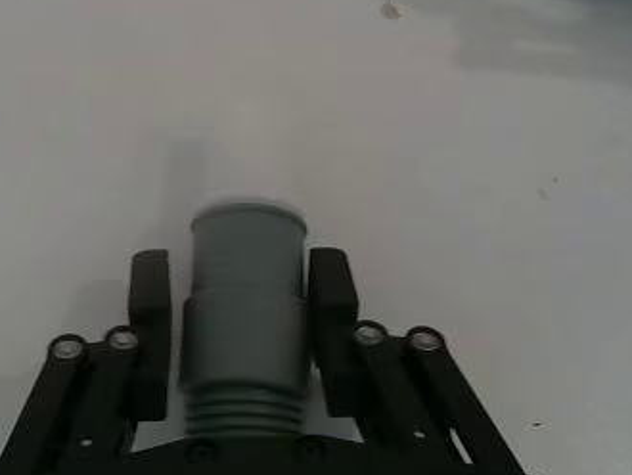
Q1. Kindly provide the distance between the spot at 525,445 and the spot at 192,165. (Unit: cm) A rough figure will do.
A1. approximately 10 cm

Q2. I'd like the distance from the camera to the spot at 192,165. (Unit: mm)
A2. approximately 189 mm

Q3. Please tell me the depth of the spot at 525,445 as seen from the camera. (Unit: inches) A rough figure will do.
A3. approximately 7 in

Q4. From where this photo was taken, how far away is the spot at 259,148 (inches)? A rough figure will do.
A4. approximately 8 in

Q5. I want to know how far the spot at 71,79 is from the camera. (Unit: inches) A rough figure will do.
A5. approximately 8 in

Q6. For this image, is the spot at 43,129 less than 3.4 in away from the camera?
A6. no

